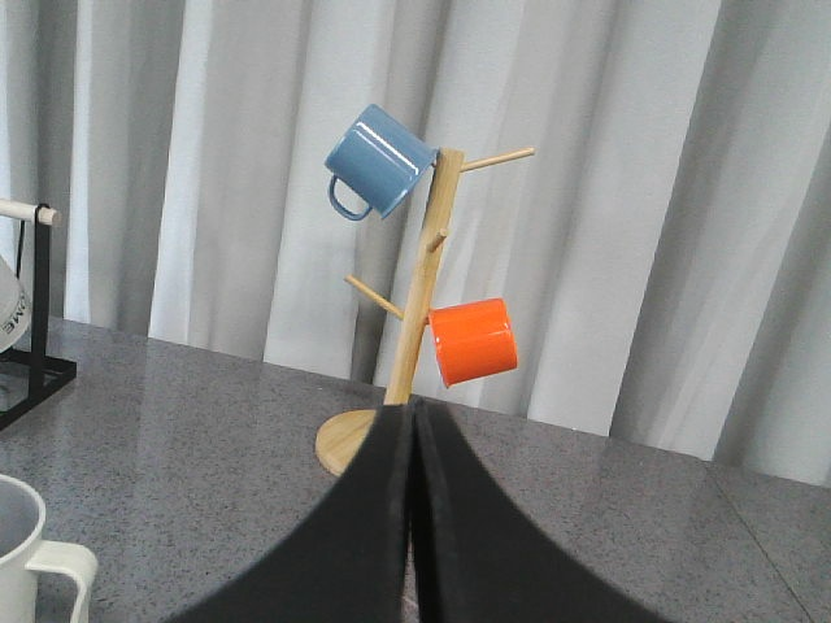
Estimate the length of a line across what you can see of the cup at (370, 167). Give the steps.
Physical span ≈ 6.6 cm
Edges: (338, 144), (406, 194)
Apparent span = sqrt((406 - 338)^2 + (194 - 144)^2) = 84 px
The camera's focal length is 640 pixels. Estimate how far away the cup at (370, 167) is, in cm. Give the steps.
Distance from the camera = focal length * physical span / apparent span = 640 * 6.6 / 84 = 50.3 cm
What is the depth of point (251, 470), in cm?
54.1
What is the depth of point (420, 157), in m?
0.50
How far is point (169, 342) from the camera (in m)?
0.74
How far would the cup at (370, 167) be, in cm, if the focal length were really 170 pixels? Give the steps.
Distance from the camera = focal length * physical span / apparent span = 170 * 6.6 / 84 = 13.4 cm
